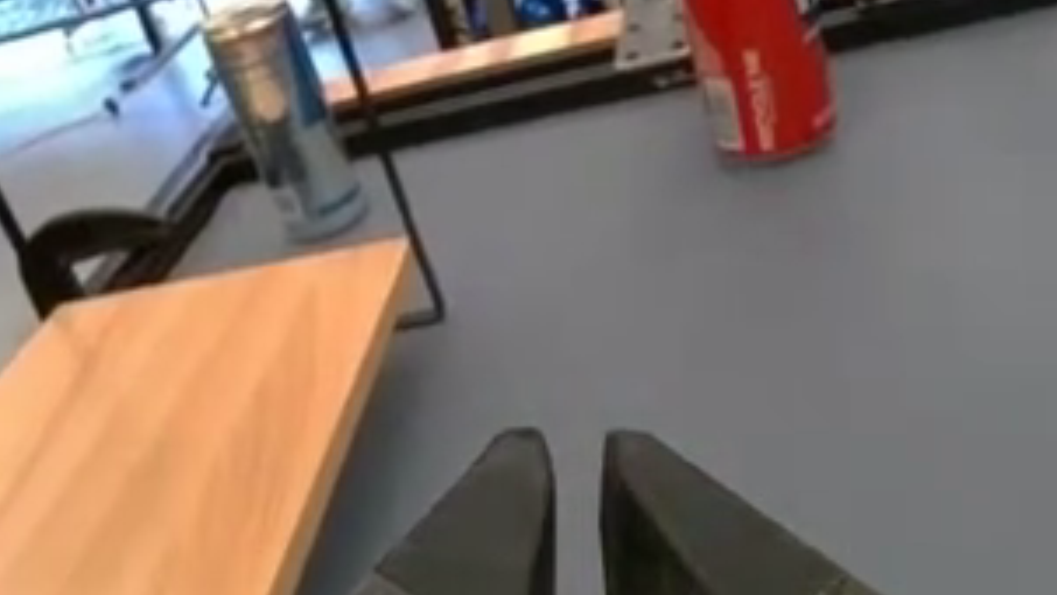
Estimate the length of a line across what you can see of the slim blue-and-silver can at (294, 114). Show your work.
True size ≈ 5.2 cm
Edge pixels: (244, 135), (328, 101)
Size in pixels = sqrt((328 - 244)^2 + (135 - 101)^2) = 91 px
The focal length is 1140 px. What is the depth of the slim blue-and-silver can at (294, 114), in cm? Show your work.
Distance = focal length * true size / size in pixels = 1140 * 5.2 / 91 = 65.1 cm
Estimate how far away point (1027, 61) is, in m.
0.605
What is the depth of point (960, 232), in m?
0.483
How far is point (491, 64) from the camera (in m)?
0.814
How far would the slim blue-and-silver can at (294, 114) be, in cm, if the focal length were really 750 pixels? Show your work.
Distance = focal length * true size / size in pixels = 750 * 5.2 / 91 = 42.9 cm
